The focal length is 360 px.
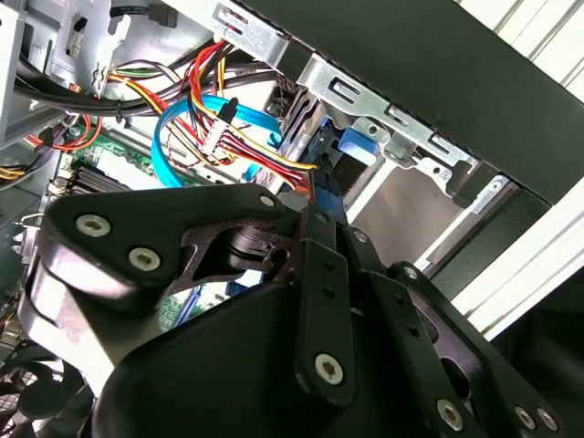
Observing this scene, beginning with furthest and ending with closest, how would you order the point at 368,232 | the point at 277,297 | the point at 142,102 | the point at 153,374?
1. the point at 368,232
2. the point at 142,102
3. the point at 277,297
4. the point at 153,374

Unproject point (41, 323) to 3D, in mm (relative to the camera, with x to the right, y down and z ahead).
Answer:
(-53, 23, 76)

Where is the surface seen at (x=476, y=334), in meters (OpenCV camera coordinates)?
(0.055, 0.035, 0.106)

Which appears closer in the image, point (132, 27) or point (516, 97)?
point (516, 97)

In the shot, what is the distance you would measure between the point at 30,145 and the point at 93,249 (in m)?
0.315

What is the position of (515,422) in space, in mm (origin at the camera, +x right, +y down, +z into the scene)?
(49, 45, 78)

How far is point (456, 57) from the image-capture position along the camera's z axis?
0.409 ft

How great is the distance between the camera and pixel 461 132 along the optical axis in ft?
0.453

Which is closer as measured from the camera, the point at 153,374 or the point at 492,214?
the point at 153,374

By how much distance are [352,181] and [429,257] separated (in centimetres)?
5.3

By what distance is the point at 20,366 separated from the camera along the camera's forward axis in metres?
0.340

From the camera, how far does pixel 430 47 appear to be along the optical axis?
0.123m

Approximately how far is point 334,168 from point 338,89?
0.040 m

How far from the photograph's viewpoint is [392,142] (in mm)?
161

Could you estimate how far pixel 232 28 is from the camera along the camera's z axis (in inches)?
4.87

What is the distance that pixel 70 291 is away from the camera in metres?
0.068

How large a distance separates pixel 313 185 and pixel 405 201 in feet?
0.422

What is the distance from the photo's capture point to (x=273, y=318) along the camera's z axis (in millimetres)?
80

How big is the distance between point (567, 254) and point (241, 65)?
1.276 feet

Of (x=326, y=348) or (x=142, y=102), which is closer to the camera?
(x=326, y=348)

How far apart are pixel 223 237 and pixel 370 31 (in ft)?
0.276

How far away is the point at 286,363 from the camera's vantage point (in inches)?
2.65

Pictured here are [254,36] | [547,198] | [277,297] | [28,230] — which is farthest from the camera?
[28,230]
